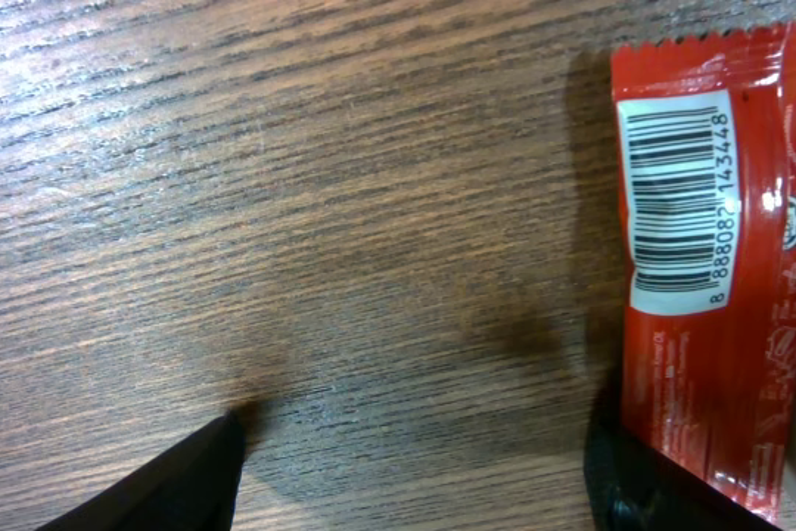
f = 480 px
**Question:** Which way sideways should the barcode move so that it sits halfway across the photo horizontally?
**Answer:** left

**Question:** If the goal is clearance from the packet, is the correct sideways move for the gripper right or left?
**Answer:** left

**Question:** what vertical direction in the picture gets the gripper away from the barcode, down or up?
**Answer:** down

